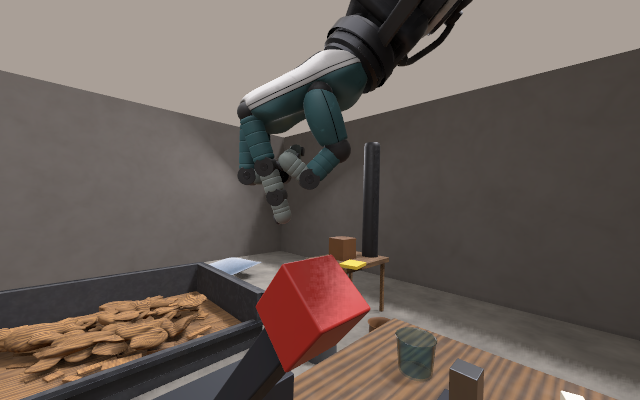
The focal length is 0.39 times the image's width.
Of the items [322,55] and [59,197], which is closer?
[322,55]

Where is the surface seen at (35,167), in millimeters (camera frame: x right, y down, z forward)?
(-3687, -421, 3379)

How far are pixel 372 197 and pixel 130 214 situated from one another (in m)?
3.78

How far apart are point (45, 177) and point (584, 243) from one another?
6409mm

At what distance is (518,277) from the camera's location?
302.3 centimetres

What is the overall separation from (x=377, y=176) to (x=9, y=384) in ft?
10.09

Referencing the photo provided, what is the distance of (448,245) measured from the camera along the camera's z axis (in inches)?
140.45

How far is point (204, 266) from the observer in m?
2.97

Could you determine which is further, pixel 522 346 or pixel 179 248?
pixel 179 248

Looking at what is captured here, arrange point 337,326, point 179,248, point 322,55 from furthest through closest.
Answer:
point 179,248
point 322,55
point 337,326

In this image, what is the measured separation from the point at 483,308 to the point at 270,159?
3.68m

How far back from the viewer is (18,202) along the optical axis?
328.0 centimetres

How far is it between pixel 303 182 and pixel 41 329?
8.288 ft

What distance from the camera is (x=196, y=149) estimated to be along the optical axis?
479.9 centimetres

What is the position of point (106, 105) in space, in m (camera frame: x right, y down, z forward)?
(-3.175, -1.405, 3.877)

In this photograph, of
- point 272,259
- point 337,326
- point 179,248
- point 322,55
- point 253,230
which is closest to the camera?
point 337,326

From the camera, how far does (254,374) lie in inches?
8.64

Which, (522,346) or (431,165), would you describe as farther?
(431,165)

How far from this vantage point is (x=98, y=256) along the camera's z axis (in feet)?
12.59

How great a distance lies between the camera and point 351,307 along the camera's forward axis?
178 mm

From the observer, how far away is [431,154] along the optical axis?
3754mm

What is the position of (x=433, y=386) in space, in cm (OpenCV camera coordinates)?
(27.8, 45.7, 63.9)

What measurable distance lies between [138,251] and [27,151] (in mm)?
1871
